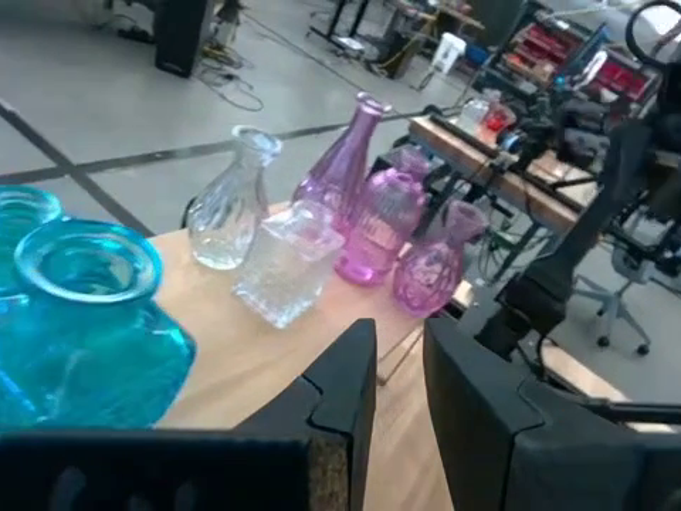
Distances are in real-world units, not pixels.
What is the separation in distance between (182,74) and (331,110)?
1.324 metres

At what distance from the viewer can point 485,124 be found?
74.56 inches

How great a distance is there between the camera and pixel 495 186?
158.9 cm

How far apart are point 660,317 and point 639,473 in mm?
4232

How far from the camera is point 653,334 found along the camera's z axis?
3.148 metres

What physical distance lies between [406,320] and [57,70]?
115.47 inches

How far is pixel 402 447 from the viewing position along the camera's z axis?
497mm

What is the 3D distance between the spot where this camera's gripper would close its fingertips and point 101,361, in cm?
11.9

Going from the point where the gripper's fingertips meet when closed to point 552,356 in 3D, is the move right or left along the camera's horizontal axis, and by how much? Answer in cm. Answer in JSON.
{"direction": "right", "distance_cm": 34.4}

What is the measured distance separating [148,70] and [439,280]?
328.8cm

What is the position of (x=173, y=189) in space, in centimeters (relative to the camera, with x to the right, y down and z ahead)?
(-78.6, -31.1, 221.1)

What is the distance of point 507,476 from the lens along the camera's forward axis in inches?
2.37

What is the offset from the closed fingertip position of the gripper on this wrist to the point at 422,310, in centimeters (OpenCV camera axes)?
(6.2, 3.2, 32.3)

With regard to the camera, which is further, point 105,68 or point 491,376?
point 105,68

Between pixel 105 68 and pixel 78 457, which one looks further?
pixel 105 68

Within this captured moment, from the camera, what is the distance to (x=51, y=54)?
273.0 cm

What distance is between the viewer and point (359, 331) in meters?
0.096

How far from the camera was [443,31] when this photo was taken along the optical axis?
5.464m

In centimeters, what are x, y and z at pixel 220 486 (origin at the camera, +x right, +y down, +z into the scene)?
(-0.9, 1.8, 3.6)

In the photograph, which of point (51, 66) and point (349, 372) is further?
point (51, 66)

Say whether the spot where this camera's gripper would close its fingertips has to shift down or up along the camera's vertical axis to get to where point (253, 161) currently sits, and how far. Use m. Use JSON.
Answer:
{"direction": "up", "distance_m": 0.087}

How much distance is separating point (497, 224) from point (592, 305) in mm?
915

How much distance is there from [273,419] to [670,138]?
41.6cm

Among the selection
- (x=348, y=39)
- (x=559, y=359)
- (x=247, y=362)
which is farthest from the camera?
(x=348, y=39)

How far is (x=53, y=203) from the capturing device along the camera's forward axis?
22.2cm

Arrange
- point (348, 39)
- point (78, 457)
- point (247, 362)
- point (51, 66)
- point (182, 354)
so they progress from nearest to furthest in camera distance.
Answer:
point (78, 457), point (182, 354), point (247, 362), point (51, 66), point (348, 39)

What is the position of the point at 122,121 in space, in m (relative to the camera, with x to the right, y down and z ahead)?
(-1.161, -0.716, 2.506)
